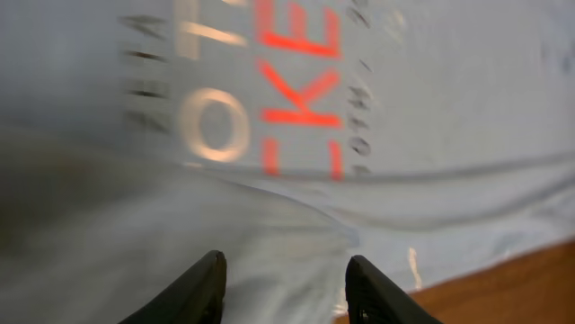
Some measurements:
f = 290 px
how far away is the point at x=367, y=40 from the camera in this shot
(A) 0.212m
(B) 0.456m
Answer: (A) 0.212m
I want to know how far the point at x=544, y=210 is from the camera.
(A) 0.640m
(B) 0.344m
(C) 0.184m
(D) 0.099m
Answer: (B) 0.344m
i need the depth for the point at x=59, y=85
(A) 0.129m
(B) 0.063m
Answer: (A) 0.129m
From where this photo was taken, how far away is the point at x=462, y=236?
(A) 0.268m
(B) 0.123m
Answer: (A) 0.268m
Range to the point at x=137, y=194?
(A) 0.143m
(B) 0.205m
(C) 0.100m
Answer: (A) 0.143m
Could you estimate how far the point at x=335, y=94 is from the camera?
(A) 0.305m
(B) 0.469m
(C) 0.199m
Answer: (C) 0.199m
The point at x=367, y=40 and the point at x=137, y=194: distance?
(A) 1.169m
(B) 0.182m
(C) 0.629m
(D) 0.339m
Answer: (B) 0.182m
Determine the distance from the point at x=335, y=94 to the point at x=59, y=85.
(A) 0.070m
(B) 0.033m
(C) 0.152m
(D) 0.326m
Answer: (C) 0.152m
